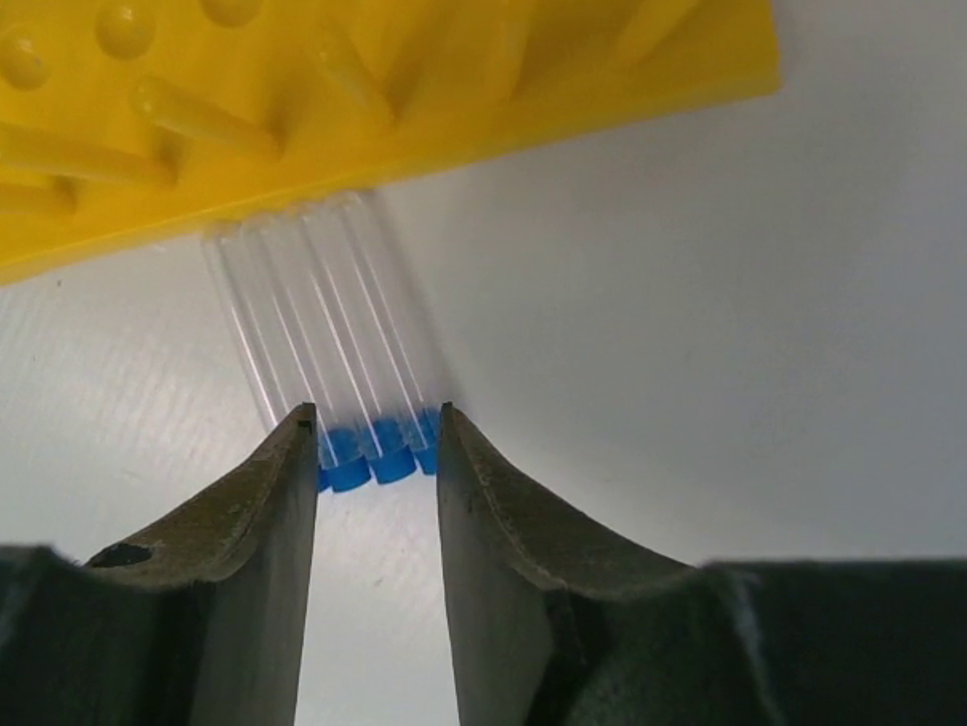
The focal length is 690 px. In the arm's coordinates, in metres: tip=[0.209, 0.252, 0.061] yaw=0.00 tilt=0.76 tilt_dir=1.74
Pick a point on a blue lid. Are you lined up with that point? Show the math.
Blue lid: at (395, 466)
Where the gripper would land if lowered vertically: (407, 373)
Offset right in the image ≈ -0.002 m
Offset up in the image ≈ -0.027 m
Image right, in the arm's axes = (cos(yaw), sin(yaw)) = (cos(0.00), sin(0.00)) = (1.000, 0.000)
Image up, in the arm's axes = (-sin(yaw), cos(yaw)) = (0.000, 1.000)
Move = offset right × image right + offset up × image up = -0.002 × (1.000, 0.000) + (-0.027) × (0.000, 1.000) = (-0.002, -0.027) m
Target = tip + move = (0.209, 0.252) + (-0.002, -0.027) = (0.207, 0.225) m
Length of the move = √((-0.002)² + (-0.027)²) = 0.027 m
Lined up (within 0.02 m)? 0.027 ≥ 0.02, so no
